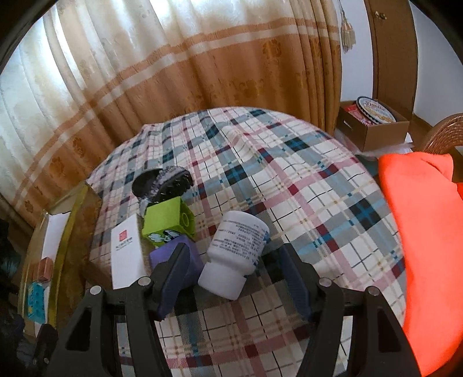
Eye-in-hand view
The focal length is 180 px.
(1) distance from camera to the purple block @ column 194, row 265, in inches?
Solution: Close to 4.8 in.
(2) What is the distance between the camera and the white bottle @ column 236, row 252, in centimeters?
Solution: The depth is 10.5 cm.
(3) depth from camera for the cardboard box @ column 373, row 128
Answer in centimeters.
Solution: It's about 53.3 cm away.
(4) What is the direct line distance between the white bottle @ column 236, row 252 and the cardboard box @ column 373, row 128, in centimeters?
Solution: About 80.2 cm apart.
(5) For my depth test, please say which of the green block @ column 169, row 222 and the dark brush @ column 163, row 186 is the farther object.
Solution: The dark brush, it's more distant.
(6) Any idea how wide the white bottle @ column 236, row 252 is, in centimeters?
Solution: Roughly 3.3 cm.
